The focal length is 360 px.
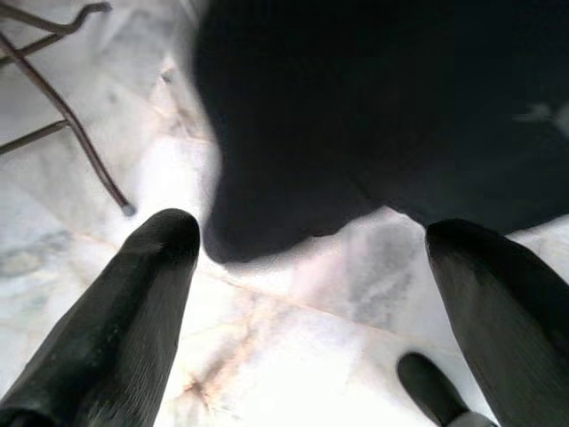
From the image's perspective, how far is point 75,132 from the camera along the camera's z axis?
0.74 metres

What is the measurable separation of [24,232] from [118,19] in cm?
60.5

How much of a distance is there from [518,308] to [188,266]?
0.235ft

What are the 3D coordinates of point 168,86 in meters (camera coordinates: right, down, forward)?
(-0.290, -0.308, 0.871)

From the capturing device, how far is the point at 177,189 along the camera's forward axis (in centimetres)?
80.5

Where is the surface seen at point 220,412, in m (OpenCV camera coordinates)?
(-0.126, 0.371, 0.668)

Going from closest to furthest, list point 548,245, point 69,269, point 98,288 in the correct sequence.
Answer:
point 98,288
point 548,245
point 69,269

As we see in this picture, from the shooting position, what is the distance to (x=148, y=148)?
84.6cm

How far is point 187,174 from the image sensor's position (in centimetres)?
80.9

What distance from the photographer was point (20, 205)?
2.952 feet

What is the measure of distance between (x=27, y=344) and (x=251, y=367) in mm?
555

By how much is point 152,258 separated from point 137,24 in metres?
1.07

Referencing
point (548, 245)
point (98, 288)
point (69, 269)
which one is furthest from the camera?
point (69, 269)

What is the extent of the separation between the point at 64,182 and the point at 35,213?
0.11 metres

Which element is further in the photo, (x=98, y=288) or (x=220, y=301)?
(x=220, y=301)

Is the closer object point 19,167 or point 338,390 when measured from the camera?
point 338,390

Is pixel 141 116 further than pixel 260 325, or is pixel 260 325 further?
pixel 141 116

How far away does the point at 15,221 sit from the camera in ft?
2.93

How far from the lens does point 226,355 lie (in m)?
0.69

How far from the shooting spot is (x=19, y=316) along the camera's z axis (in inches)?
33.29

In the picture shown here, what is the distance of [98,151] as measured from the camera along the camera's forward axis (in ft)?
2.87

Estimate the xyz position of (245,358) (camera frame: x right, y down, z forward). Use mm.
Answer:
(-80, 276, 685)

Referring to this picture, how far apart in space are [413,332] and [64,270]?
77.4 centimetres
